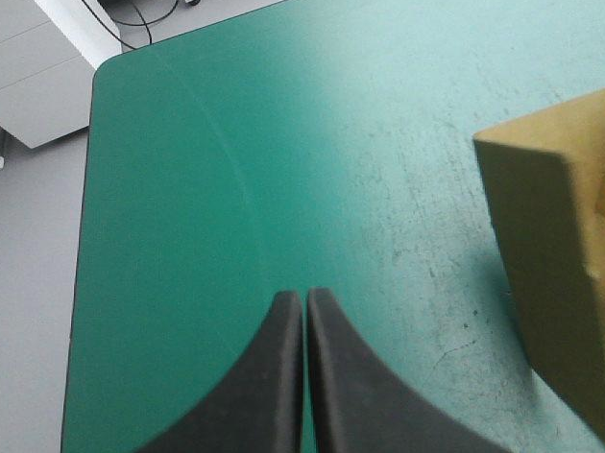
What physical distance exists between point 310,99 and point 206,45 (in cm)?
18.2

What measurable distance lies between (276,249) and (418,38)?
11.31 inches

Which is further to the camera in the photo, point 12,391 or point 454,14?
point 12,391

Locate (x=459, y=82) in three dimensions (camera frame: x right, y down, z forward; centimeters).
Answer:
(16.2, -15.0, 48.8)

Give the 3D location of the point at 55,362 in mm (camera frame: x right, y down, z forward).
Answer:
(-743, 407, 1456)

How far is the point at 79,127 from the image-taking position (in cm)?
180.9

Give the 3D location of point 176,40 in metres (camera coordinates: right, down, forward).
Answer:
(-0.170, -0.251, 0.628)

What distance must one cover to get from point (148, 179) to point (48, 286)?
49.63 inches

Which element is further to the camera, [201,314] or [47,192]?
[47,192]

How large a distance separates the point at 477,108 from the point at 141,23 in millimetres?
2009

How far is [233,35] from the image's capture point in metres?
0.60

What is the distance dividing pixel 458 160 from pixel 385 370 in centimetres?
40.2

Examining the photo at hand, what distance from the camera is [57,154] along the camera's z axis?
1.85 meters

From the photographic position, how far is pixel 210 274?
1.533ft

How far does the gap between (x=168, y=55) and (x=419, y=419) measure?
0.64 meters

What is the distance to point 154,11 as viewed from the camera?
6.911ft

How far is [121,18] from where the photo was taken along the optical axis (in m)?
2.14

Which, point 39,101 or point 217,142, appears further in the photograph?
point 39,101

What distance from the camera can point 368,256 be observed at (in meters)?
0.43

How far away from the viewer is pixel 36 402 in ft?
4.64

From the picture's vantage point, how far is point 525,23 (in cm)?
49.9
